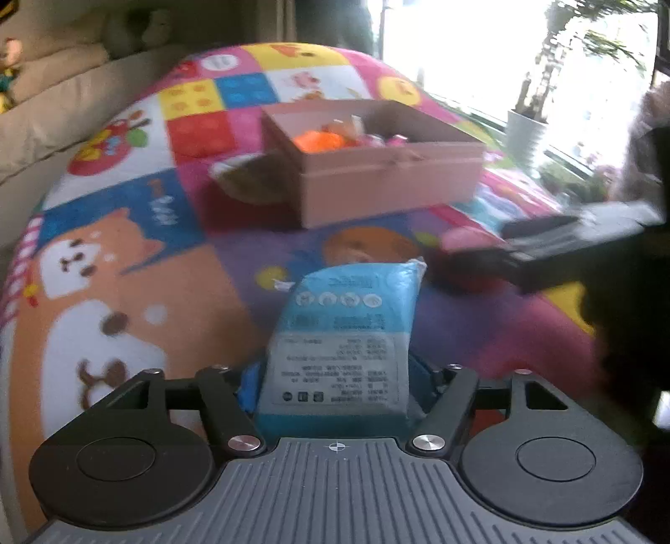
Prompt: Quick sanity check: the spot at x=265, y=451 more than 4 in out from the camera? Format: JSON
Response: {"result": false}

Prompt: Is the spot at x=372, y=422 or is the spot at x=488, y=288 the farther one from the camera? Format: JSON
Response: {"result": "spot at x=488, y=288"}

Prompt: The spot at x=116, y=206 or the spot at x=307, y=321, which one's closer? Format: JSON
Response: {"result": "spot at x=307, y=321"}

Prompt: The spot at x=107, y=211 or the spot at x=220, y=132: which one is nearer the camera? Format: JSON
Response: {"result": "spot at x=107, y=211"}

